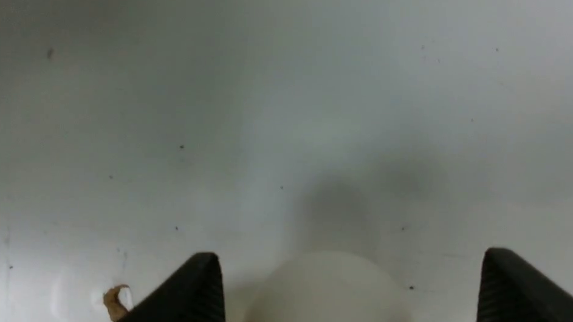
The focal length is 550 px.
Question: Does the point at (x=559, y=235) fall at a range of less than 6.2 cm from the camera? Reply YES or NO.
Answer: NO

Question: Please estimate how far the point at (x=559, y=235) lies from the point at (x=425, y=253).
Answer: 3.7 cm

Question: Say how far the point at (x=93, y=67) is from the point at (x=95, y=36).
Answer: 0.8 cm

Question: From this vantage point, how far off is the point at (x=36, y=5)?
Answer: 14.5 cm

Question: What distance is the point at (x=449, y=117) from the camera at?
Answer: 14.3 cm

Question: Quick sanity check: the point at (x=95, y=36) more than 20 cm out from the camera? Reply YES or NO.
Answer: NO

